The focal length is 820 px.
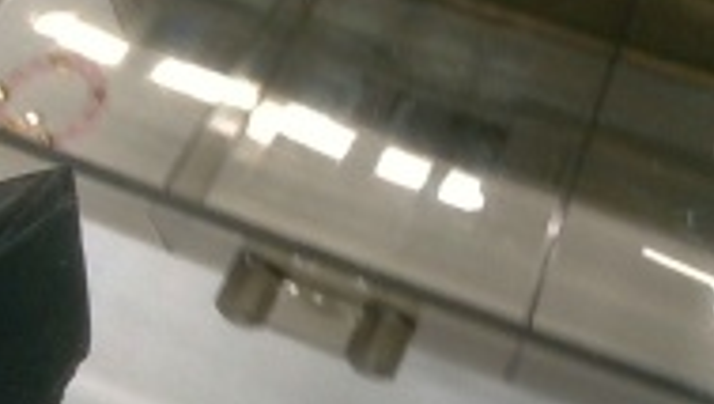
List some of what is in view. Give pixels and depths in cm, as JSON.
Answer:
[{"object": "small metallic handle", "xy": [311, 311], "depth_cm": 14.9}]

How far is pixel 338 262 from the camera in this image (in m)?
0.138

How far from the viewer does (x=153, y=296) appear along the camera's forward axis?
9.29 inches

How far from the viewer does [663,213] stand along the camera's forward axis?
23.4 cm

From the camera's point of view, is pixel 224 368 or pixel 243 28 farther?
pixel 243 28

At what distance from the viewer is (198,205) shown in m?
0.143

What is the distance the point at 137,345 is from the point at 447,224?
0.308ft

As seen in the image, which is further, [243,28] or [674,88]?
[243,28]

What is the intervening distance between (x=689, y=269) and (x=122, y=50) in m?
0.195

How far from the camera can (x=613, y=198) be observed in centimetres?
23.8

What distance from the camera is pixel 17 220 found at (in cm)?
7.8

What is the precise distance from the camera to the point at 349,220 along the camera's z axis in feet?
0.810

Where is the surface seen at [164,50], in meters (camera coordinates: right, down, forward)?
(-0.065, -0.052, 0.279)

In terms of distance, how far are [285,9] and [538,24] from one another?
2.96 inches

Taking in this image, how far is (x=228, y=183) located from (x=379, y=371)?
0.409 ft

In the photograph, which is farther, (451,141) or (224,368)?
(451,141)

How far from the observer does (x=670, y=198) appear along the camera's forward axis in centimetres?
22.8

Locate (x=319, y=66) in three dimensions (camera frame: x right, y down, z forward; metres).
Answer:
(-0.011, -0.042, 0.249)
